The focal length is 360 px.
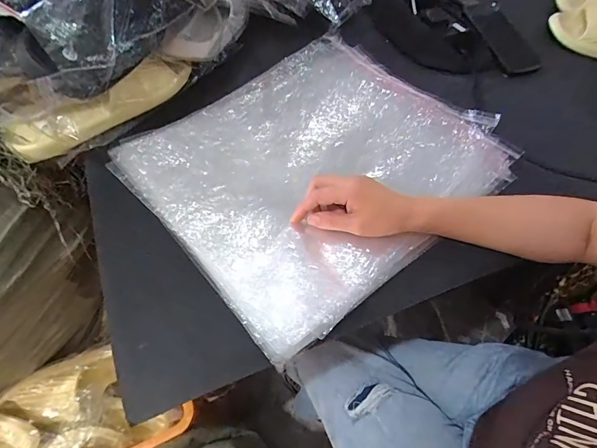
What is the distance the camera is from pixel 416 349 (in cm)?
57.7

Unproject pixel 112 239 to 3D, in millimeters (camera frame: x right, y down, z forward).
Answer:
(-191, 16, 377)

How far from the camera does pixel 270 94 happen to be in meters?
0.49

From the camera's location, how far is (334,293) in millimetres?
344

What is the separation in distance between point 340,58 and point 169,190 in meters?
0.33

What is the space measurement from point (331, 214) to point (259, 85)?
8.81 inches

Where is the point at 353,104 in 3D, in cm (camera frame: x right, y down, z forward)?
(7.7, -16.8, 50.0)

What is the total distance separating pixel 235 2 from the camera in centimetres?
55.6

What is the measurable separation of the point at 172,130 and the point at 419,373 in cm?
50.1

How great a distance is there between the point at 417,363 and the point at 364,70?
464mm

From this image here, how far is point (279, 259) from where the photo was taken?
0.38 m

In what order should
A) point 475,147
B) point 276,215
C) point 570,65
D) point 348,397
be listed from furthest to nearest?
point 570,65 > point 348,397 > point 475,147 > point 276,215

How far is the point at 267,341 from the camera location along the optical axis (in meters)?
0.32

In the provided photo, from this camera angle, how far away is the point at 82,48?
38.9 cm

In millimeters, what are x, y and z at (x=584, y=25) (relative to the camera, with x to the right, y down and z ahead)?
(570, -395, 694)

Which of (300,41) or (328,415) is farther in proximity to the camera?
(300,41)

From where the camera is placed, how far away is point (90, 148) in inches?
18.02

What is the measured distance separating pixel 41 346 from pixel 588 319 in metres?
1.17

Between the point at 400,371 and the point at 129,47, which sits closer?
the point at 129,47

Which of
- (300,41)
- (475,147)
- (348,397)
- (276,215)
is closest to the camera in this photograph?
(276,215)

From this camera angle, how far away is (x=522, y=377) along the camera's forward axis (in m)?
0.50

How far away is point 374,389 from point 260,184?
328mm

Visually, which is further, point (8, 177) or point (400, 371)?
point (400, 371)
